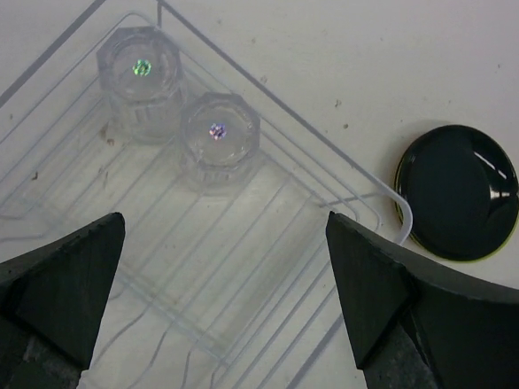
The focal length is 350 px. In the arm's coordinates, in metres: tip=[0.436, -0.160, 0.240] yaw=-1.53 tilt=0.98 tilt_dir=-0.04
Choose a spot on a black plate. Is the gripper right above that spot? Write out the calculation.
Black plate: at (457, 178)
Going straight down, the gripper lands at: (205, 230)
Offset right in the picture: about 0.282 m
Offset up in the picture: about 0.057 m
Picture right, in the arm's axes = (cos(yaw), sin(yaw)) = (cos(-1.53), sin(-1.53)) = (0.041, -0.999)
Picture up, in the arm's axes = (-sin(yaw), cos(yaw)) = (0.999, 0.041)
Move = offset right * picture right + offset up * picture up = 0.282 * (0.041, -0.999) + 0.057 * (0.999, 0.041) = (0.069, -0.279) m
Goal = tip + move = (0.436, -0.160) + (0.069, -0.279) = (0.505, -0.439) m
Length of the move = sqrt(0.069^2 + (-0.279)^2) = 0.287 m
Lined up (within 0.02 m)? 0.287 >= 0.02, so no
